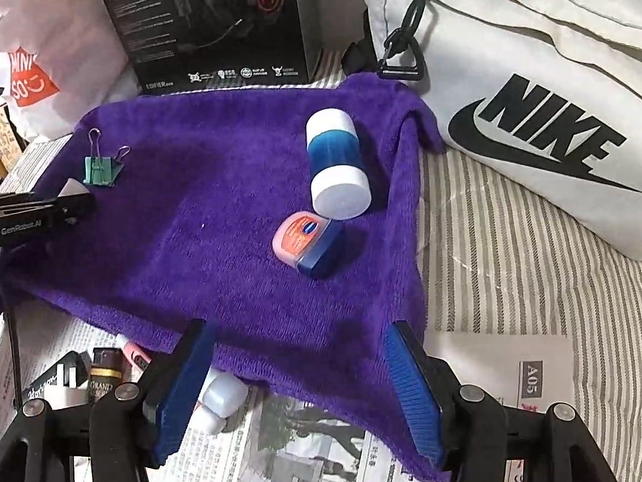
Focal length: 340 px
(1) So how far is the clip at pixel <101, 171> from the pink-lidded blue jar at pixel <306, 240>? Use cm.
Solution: Somewhere around 21.6 cm.
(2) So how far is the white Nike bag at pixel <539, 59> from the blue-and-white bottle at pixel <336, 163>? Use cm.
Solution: Somewhere around 14.5 cm.
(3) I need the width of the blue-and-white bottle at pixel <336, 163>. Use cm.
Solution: That'd be about 3.4 cm.
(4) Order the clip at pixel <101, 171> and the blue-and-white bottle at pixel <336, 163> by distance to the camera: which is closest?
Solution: Should be the blue-and-white bottle.
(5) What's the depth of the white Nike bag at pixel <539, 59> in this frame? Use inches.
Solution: Maybe 5.5 in.
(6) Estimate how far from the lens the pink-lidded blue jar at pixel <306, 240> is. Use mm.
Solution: 188 mm or so.
